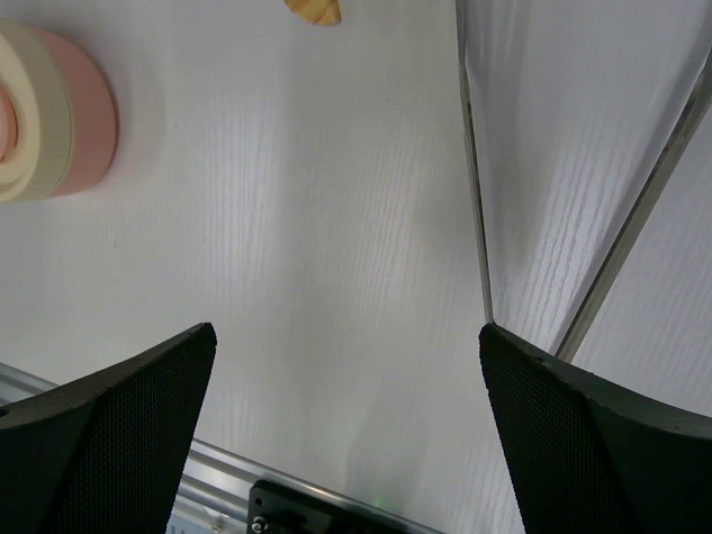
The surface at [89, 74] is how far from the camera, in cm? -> I'd estimate 29 centimeters.
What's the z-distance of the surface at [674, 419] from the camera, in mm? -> It's 74 millimeters away.
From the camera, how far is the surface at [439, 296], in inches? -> Close to 11 inches.
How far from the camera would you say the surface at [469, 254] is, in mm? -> 262 millimeters, roughly.
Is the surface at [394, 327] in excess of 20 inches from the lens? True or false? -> false
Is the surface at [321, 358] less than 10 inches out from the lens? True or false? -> false
